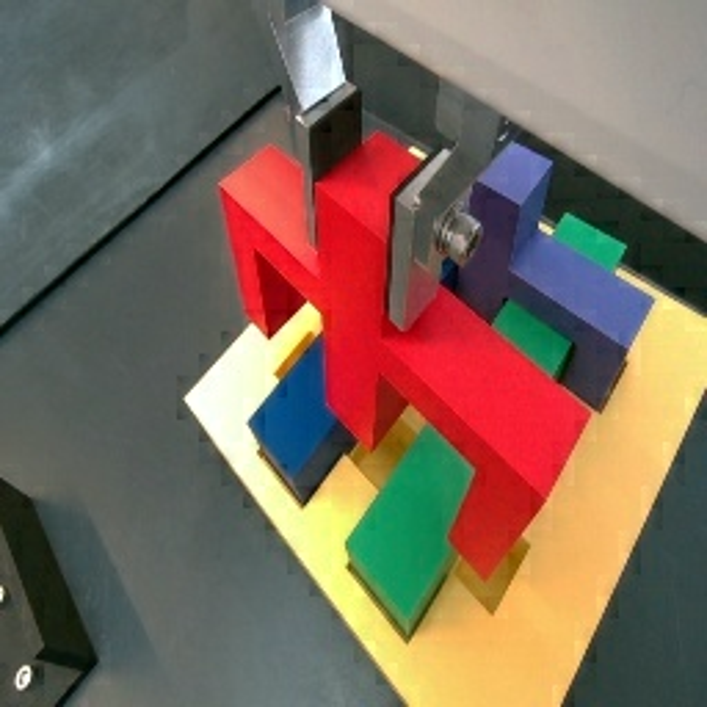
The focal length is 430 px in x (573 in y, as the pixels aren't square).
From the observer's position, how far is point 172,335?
369 millimetres

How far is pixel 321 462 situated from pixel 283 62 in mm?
149

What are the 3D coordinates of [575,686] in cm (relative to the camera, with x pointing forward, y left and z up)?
(22.6, -12.2, -13.3)

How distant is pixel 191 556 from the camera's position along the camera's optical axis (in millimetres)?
284

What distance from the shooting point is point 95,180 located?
425mm

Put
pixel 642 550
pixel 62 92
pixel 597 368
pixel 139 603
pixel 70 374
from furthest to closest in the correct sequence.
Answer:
pixel 62 92
pixel 70 374
pixel 139 603
pixel 642 550
pixel 597 368

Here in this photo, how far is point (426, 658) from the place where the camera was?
7.62 inches

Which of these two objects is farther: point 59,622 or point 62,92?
point 62,92

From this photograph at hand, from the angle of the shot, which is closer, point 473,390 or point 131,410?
point 473,390

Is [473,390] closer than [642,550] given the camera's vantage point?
Yes

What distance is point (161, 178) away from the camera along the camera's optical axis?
449mm

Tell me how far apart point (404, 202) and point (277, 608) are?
219mm

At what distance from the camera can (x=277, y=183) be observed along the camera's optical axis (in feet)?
0.604

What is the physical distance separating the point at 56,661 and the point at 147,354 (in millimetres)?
179

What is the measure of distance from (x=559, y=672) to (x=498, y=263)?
0.149 metres

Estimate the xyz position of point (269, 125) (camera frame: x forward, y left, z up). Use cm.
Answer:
(48.0, 8.6, 19.1)

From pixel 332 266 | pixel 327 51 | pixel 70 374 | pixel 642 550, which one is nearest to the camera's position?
pixel 327 51

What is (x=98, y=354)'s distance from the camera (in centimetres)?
37.1

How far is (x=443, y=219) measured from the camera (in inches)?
4.44

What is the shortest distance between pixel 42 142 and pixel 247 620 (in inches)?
15.26

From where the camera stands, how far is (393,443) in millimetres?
263

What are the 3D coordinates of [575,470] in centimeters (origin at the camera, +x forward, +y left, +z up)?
(22.1, -11.9, -4.6)

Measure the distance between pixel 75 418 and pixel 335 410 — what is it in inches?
10.02
